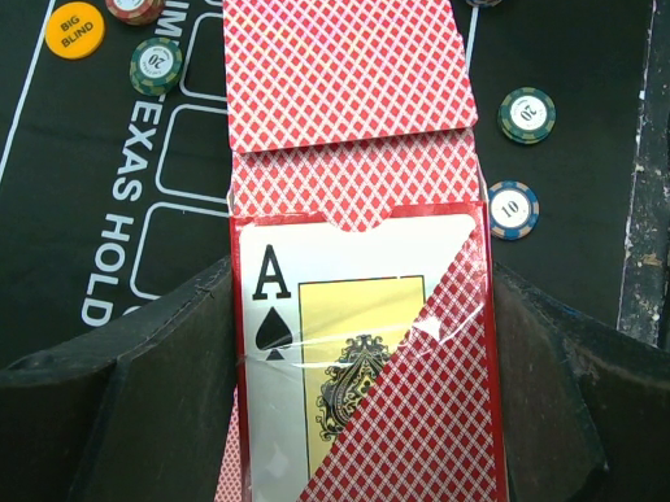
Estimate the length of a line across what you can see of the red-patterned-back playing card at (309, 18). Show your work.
True span ≈ 6.3 cm
Edges: (224, 28), (449, 3)
Apparent span = √((449 - 224)² + (28 - 3)²) = 226 px
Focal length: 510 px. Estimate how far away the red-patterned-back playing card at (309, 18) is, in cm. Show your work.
Distance from the camera = focal length · true span / apparent span = 510 · 6.3 / 226 = 14.2 cm
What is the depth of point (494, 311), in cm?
12.5
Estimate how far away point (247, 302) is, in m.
0.12
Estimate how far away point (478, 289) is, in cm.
12.5
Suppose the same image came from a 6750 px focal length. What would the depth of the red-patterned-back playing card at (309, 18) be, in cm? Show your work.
Distance from the camera = focal length · true span / apparent span = 6750 · 6.3 / 226 = 188.2 cm
